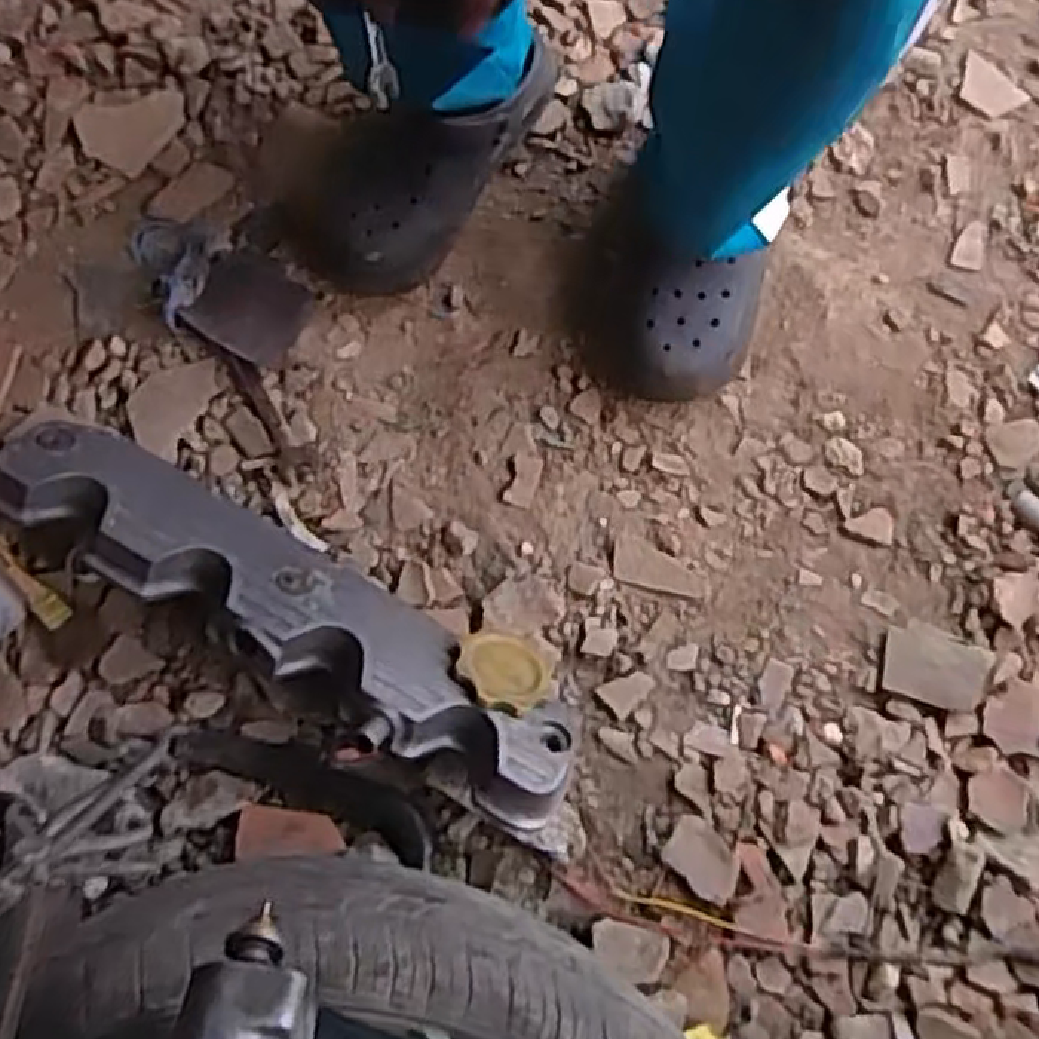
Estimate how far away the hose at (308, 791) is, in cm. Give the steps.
Endpoints: (175, 736), (431, 854)
Real size ~ 21.3 cm
Size in the image = sqrt((431 - 175)**2 + (854 - 736)**2) = 282 px
Focal length ~ 1050 px
Depth = focal length * real size / size in the image = 1050 * 21.3 / 282 = 79.3 cm
